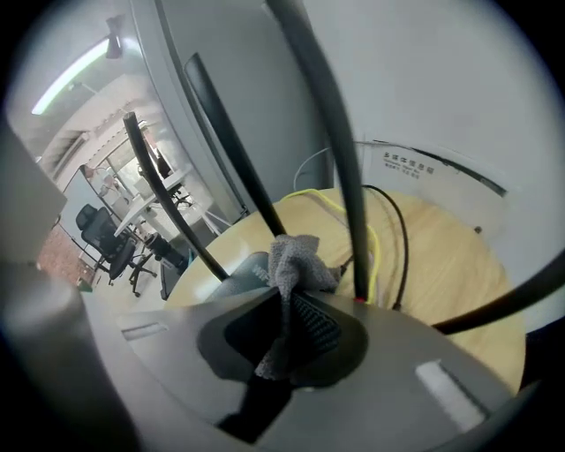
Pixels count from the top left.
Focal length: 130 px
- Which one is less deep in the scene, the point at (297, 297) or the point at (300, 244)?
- The point at (297, 297).
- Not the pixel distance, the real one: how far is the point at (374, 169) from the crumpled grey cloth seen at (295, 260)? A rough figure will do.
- 307 millimetres.
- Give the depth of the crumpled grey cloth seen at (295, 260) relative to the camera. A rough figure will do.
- 105 millimetres.
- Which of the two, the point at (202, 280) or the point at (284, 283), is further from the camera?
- The point at (202, 280).
